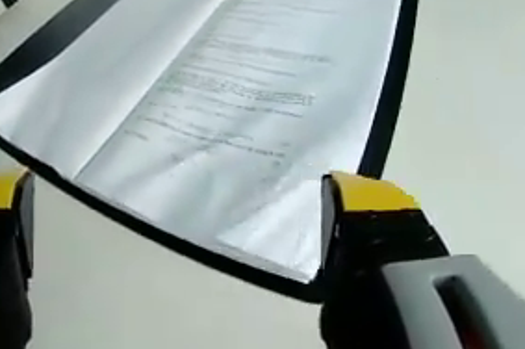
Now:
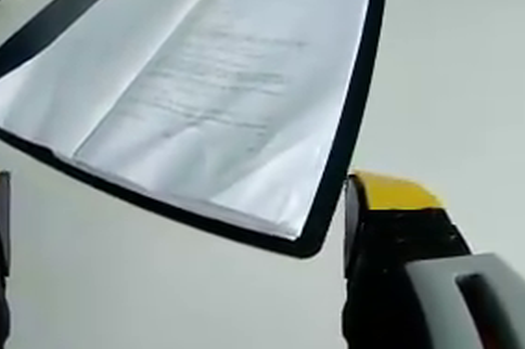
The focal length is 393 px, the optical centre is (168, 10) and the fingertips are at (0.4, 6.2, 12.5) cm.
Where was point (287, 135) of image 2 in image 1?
[306, 164]
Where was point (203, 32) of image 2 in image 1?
[219, 43]
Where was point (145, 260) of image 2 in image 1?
[145, 295]
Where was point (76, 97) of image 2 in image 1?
[84, 112]
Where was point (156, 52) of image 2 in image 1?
[169, 65]
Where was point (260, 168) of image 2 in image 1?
[275, 202]
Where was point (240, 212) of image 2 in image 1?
[249, 252]
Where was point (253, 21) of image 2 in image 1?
[274, 32]
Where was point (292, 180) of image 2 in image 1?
[309, 218]
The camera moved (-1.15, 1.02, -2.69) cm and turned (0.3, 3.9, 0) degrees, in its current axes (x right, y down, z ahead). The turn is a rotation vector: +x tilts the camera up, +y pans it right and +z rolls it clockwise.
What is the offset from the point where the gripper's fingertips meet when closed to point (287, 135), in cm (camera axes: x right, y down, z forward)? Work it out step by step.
In image 1: (306, 164)
Lens distortion: too large to triangulate
Depth ≈ 24.3 cm
Right of the camera ≈ 7.9 cm
Down from the camera ≈ 8.3 cm
From the fingertips = (right, down, depth) - fingertips = (7.9, 8.3, 24.3) - (0.4, 6.2, 12.5) = (7.5, 2.1, 11.8) cm
Would closing now pinch that exact spot? no
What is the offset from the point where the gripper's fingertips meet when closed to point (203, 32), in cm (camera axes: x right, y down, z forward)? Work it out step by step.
In image 1: (219, 43)
Lens distortion: small
Without the rotation = (219, 43) rotated by (-0.3, -3.9, 0) degrees = (192, 45)
Shift in y = 45 - 32 = 13 px
Pixels from centre = 45 - 10 = 35 px
Depth = (focal length × move down - pixels from centre × move ahead) / shift = (393 × 1.02 - 35 × (-2.69)) / 13 = (400.86 - (-94.15)) / 13 = 495.01 / 13 = 38.1 cm
Right of the camera = (x - centre x) × depth / focal length = (203 - 168) × 38.1 / 393 = 3.4 cm
Down from the camera = (y - centre y) × depth / focal length = (32 - 10) × 38.1 / 393 = 2.1 cm
From the fingertips = (right, down, depth) - fingertips = (3.4, 2.1, 38.1) - (0.4, 6.2, 12.5) = (3.0, -4.1, 25.6) cm
Would closing now pinch that exact spot? no
